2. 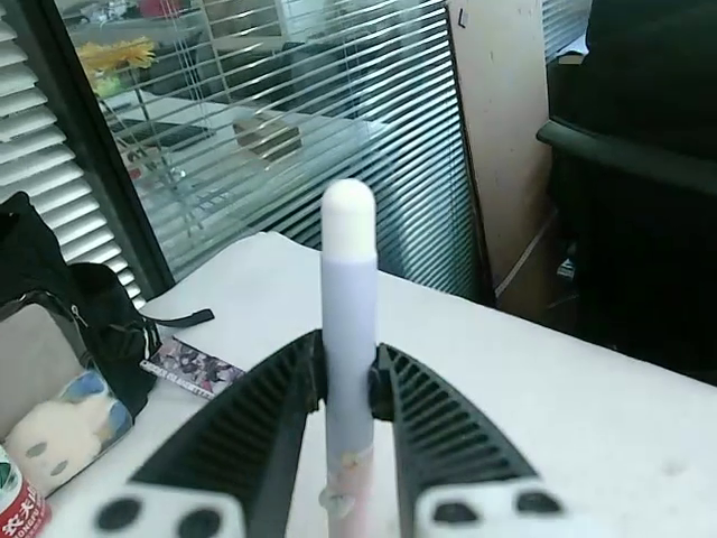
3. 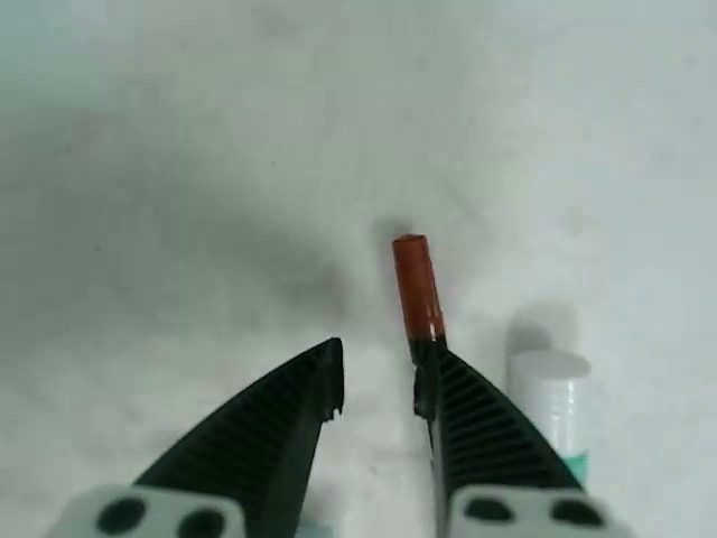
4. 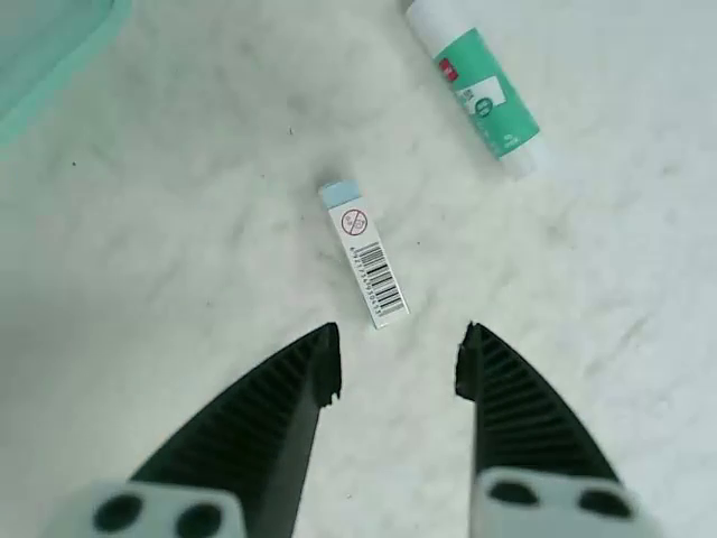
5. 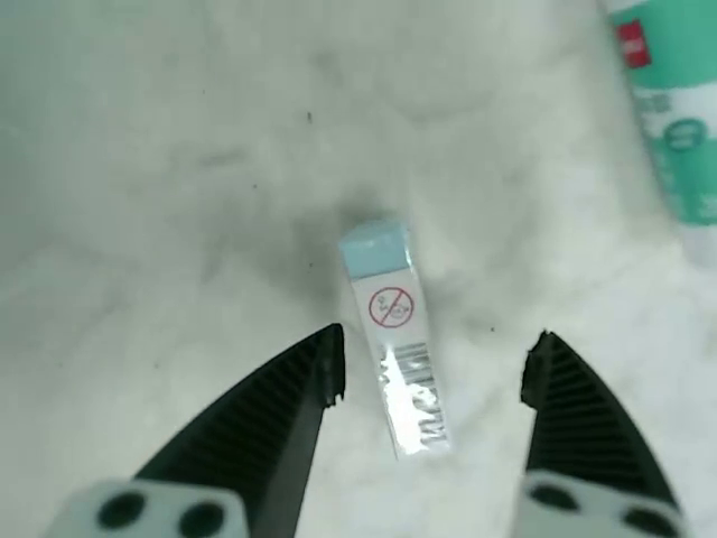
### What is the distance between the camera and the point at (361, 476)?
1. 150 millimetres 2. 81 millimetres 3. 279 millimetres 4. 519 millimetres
1

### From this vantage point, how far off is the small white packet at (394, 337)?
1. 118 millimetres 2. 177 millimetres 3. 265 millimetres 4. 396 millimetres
1

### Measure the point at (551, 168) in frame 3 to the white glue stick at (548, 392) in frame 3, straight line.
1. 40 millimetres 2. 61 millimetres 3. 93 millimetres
2

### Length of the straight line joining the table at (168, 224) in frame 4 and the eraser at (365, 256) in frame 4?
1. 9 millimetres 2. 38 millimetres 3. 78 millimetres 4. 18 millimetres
3

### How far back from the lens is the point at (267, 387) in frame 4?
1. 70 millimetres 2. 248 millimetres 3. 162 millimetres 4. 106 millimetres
4

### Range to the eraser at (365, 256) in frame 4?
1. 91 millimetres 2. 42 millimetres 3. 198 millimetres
3

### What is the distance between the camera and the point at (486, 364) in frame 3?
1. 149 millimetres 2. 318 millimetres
1

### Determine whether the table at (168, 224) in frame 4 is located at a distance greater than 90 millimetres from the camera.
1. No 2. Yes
2

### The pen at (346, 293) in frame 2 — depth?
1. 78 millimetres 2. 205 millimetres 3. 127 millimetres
3

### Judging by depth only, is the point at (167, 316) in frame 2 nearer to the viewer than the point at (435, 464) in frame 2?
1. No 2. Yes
1

